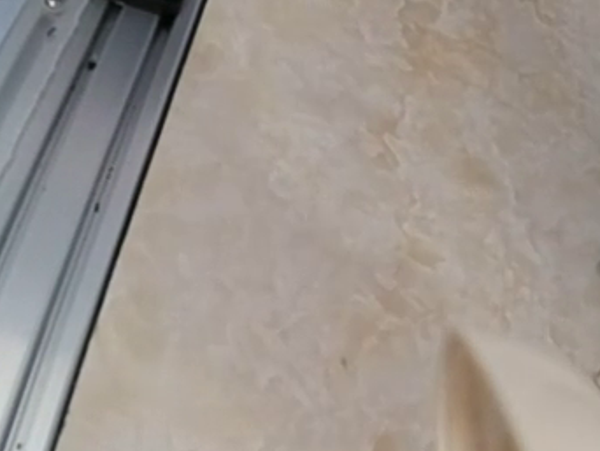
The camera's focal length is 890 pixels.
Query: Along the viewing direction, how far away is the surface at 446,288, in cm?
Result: 43.2 centimetres
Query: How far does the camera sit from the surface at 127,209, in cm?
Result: 40.6 centimetres
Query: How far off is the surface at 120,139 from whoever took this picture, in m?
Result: 0.429 metres
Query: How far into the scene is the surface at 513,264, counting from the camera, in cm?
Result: 45.6 centimetres
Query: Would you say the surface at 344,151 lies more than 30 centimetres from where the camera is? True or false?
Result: true
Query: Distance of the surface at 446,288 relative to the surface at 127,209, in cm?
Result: 15.7 centimetres
